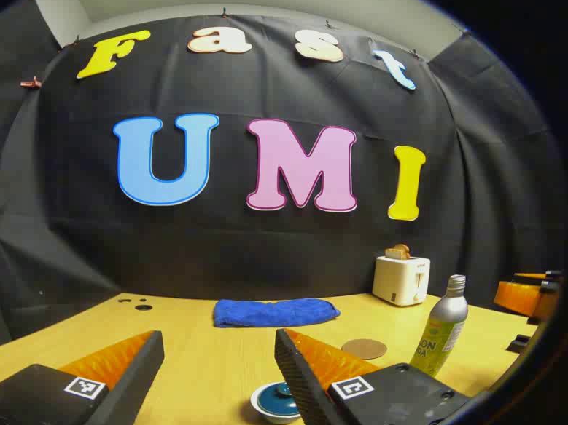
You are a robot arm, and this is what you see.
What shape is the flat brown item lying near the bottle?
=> Round
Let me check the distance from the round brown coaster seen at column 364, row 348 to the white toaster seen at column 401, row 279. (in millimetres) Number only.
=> 342
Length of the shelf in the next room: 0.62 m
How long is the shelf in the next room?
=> 0.62 m
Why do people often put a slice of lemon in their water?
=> It gives the water a fresh, slightly sour taste.
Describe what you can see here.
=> A gripper with orange fingers hovers over a light wooden table holding a blue towel, a white toaster and a bottle, with big colourful letters on a black backdrop behind.
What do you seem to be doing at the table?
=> Handling tabletop items with a gripper
